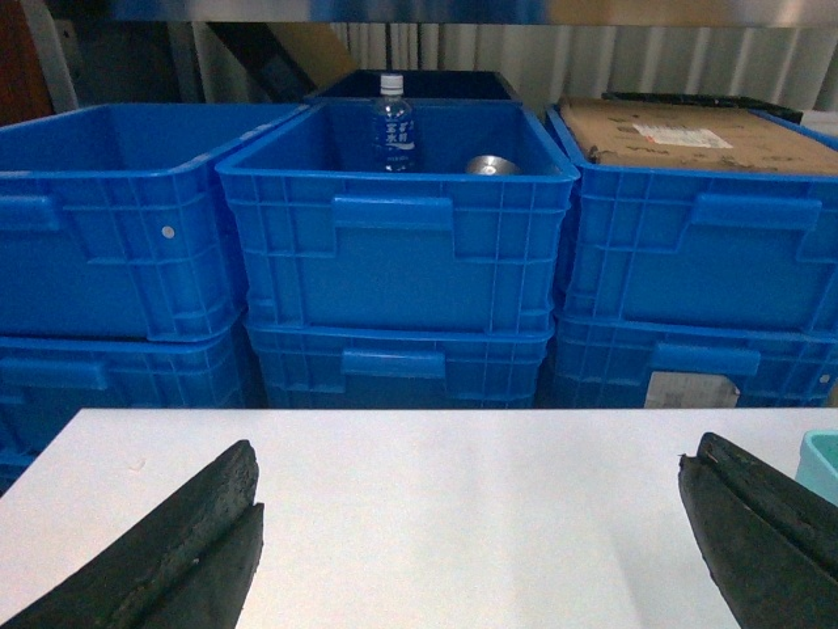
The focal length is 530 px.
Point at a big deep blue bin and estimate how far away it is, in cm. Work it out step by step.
Pixel: (437, 248)
Edges: (232, 209), (560, 220)
Size in pixels = sqrt((560 - 232)**2 + (220 - 209)**2) = 328 px
Actual size ~ 28.8 cm
Distance from the camera = focal length * actual size / size in pixels = 530 * 28.8 / 328 = 46.5 cm
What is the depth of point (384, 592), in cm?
34.5
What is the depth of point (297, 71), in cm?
117.6
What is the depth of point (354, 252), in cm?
48.2
